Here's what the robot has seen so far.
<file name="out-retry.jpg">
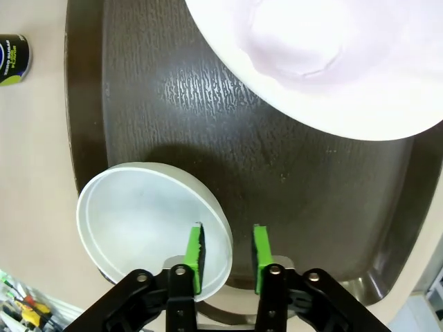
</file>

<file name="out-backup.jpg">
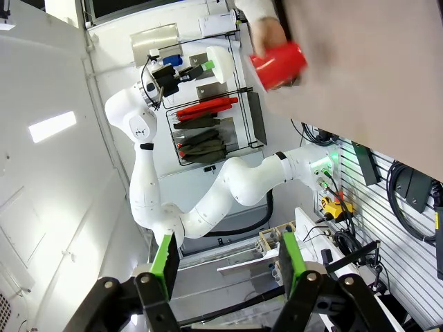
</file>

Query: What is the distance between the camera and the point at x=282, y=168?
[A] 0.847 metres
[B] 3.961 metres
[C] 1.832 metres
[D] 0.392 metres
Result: A
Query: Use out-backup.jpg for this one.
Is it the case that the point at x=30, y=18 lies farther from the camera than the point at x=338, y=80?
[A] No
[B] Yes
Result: B
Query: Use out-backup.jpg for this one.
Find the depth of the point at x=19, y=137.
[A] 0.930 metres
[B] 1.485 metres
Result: B
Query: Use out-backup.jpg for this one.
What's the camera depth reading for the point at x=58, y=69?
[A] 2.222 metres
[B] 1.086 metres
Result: A
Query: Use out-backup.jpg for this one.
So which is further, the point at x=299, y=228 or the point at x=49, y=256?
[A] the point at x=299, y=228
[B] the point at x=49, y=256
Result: B
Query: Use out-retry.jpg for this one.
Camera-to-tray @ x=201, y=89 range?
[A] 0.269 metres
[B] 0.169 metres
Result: B
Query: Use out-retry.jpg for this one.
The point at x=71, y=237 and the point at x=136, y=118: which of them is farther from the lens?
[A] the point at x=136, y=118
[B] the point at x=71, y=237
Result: B
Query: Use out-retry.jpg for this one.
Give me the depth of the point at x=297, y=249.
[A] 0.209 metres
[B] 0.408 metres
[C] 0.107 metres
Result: A
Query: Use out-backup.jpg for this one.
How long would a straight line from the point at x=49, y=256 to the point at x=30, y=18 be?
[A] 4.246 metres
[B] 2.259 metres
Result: B
